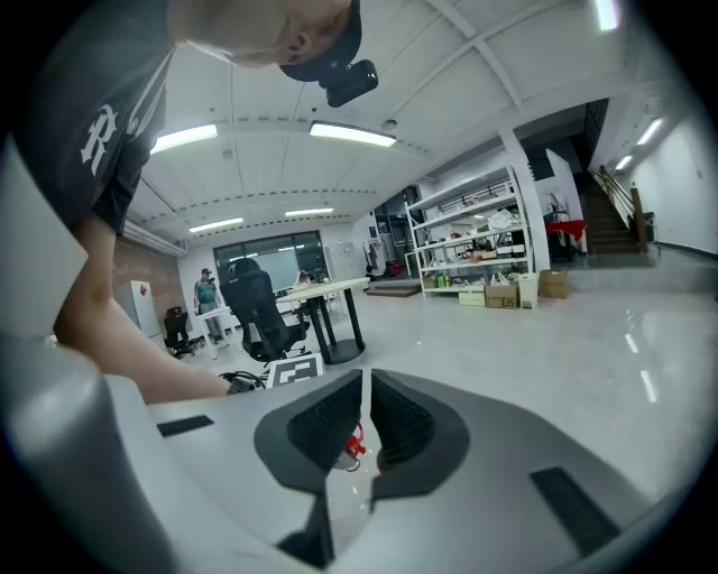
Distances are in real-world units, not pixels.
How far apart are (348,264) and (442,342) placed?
4513 mm

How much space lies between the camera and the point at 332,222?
5.678m

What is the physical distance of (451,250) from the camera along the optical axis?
3542 millimetres

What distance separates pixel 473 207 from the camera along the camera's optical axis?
212.7cm

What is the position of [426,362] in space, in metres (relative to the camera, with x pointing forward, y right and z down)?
(1.302, 0.542, 0.636)

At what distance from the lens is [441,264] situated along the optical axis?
3.035 meters

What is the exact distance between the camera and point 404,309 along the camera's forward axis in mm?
2899

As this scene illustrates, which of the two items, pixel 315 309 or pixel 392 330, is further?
pixel 392 330

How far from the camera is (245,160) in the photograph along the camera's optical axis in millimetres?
1920

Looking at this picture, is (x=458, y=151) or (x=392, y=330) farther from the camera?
(x=458, y=151)

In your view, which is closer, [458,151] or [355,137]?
[355,137]

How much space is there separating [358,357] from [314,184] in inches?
141.37

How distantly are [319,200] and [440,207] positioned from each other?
9.869 feet

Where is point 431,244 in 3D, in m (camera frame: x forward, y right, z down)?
(2.923, 1.265, -0.781)

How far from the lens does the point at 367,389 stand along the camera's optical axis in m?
1.151

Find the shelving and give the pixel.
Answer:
[470, 234]

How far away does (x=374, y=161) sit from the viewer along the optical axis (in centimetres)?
291.3

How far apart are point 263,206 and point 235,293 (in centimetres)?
322.4
